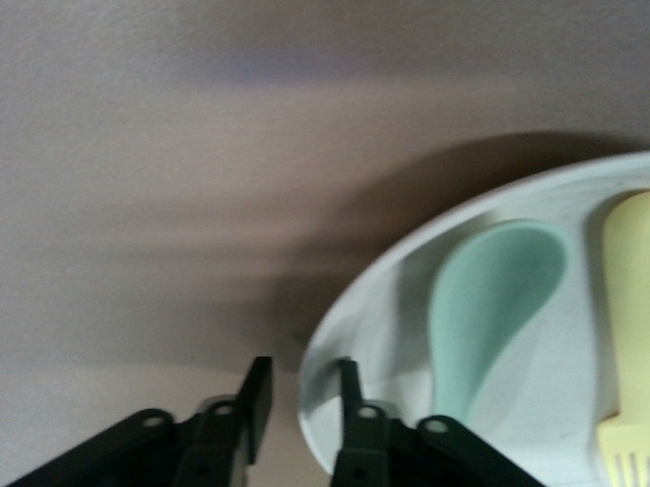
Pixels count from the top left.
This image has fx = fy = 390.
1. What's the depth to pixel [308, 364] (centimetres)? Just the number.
13.5
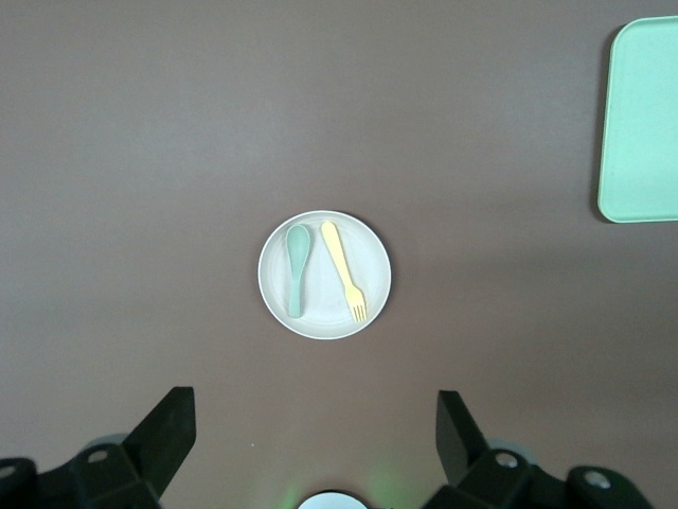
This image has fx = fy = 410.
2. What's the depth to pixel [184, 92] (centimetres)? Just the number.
58.4
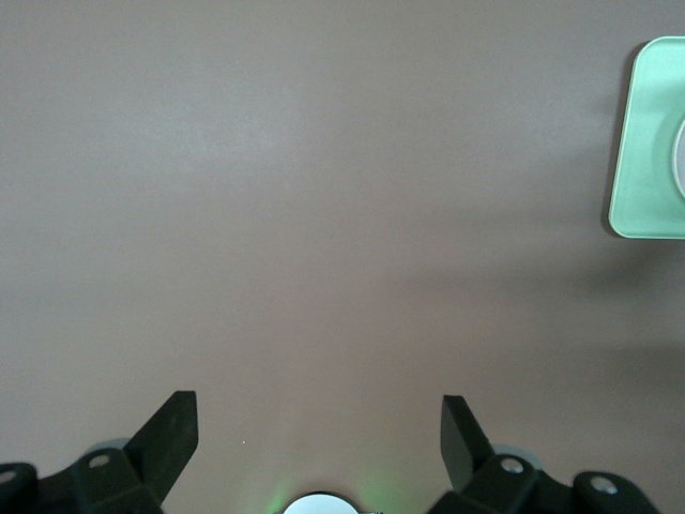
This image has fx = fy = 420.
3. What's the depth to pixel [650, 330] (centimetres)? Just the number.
63.2
